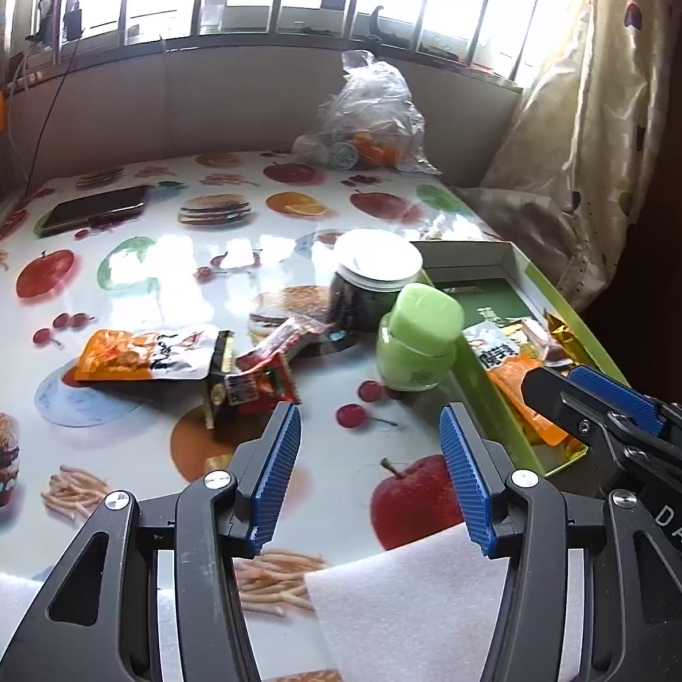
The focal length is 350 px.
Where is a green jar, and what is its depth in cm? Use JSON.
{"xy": [415, 341], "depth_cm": 22.2}
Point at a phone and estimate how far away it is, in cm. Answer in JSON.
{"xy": [94, 210], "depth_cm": 34.9}
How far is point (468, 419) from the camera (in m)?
0.106
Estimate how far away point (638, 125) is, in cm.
48.1
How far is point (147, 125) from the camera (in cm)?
46.5
